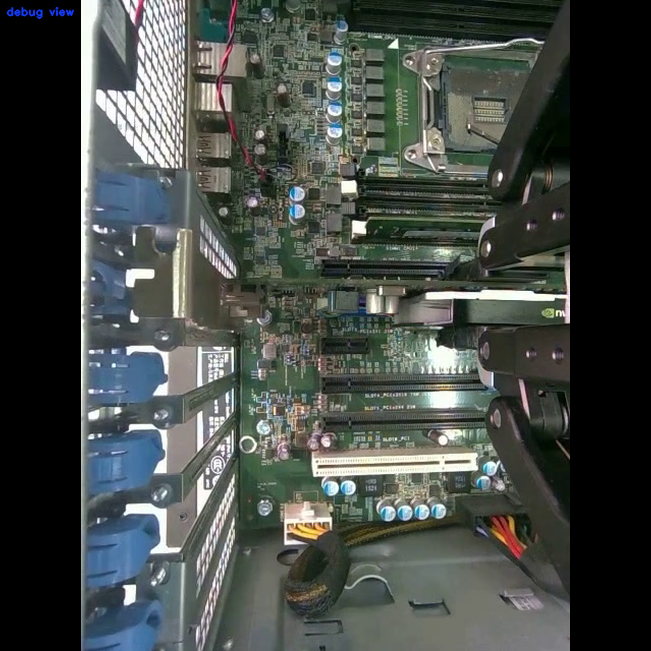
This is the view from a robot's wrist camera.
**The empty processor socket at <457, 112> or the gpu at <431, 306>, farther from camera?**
the empty processor socket

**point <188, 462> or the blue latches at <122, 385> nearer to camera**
the blue latches at <122, 385>

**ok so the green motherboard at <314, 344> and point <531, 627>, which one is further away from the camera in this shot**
the green motherboard at <314, 344>

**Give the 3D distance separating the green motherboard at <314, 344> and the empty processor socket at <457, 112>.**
approximately 15.6 centimetres

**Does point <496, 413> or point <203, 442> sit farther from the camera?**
point <203, 442>

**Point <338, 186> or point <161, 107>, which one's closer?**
point <161, 107>

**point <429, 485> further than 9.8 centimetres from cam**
yes

